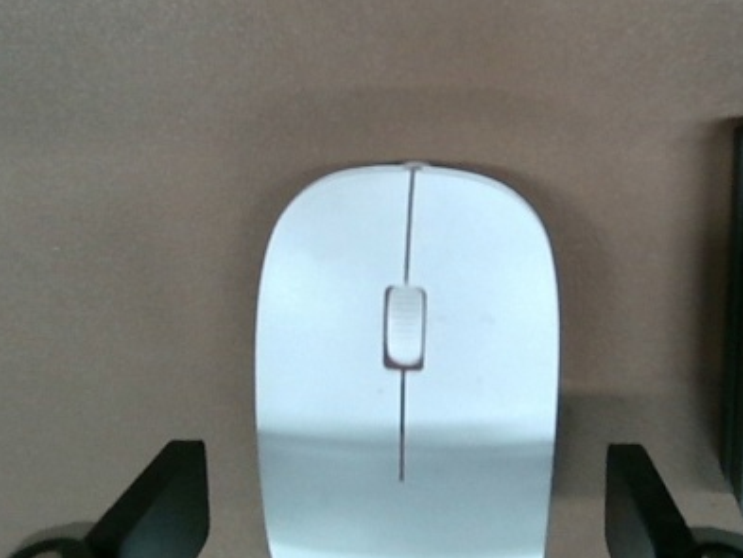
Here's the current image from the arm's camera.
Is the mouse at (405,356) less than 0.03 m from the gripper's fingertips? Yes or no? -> no
